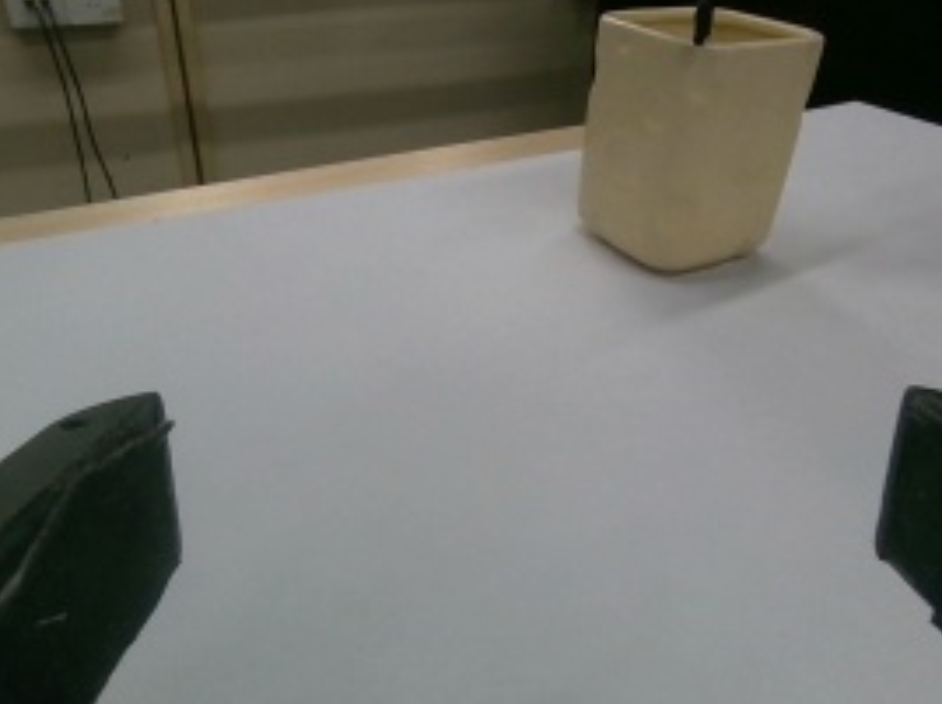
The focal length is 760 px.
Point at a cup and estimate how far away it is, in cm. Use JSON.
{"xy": [695, 103], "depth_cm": 32.2}
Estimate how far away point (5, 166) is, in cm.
129.2
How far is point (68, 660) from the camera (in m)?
0.067
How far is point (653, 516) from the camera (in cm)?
23.9
